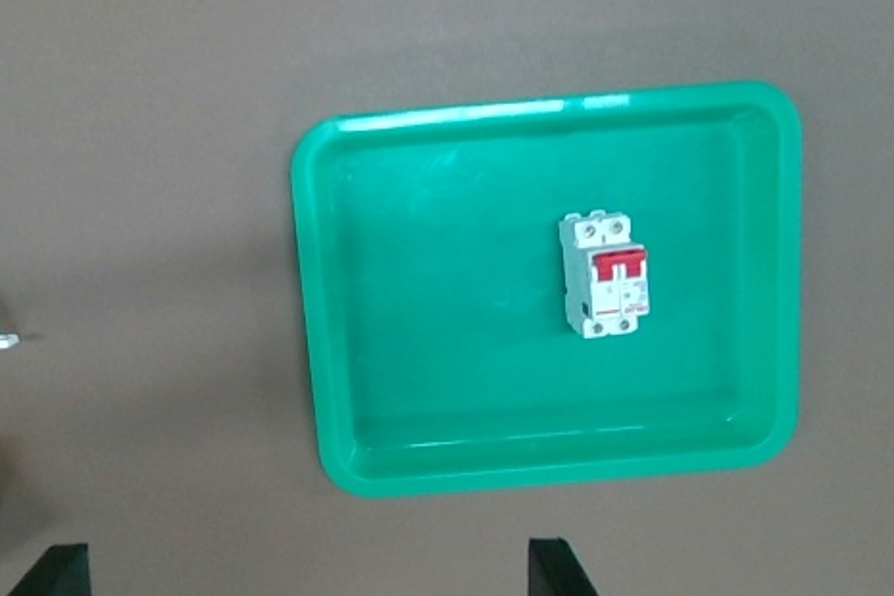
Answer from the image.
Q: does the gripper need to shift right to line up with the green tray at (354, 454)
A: yes
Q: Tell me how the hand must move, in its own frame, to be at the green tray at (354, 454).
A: right: 1.2 centimeters; down: 10.4 centimeters; forward: 35.8 centimeters
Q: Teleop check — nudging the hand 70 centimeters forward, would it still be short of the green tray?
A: no
